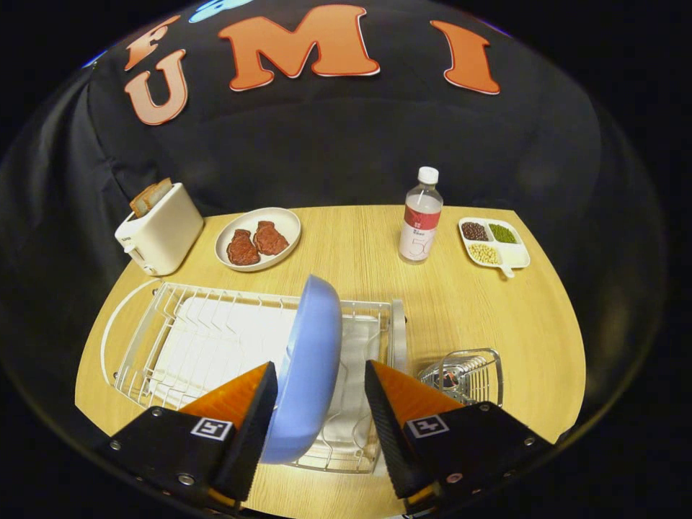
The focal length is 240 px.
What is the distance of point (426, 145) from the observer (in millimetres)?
475

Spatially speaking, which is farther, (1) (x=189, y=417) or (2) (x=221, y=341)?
(2) (x=221, y=341)

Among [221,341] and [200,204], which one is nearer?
[221,341]

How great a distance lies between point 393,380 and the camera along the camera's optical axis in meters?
0.108

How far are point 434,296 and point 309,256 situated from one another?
9.27 inches

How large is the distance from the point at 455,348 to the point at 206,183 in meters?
0.781

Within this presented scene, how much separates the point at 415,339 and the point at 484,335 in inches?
4.46

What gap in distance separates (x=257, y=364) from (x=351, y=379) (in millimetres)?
131

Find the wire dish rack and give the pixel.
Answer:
(168, 339)

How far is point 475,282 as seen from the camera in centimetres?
36.8

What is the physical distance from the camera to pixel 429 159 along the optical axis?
19.88 inches

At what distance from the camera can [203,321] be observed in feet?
1.075

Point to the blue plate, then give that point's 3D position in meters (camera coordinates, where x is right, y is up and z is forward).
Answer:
(308, 368), at (-0.017, -0.060, 0.102)

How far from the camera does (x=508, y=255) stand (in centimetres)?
38.1

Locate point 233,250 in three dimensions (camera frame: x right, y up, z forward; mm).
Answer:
(-230, 23, 444)

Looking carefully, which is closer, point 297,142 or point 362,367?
point 362,367

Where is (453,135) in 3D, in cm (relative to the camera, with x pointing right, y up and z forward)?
(26.2, 33.4, 44.2)

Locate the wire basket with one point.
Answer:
[471, 371]

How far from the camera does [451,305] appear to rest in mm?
338

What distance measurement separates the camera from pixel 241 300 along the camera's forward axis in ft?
1.182
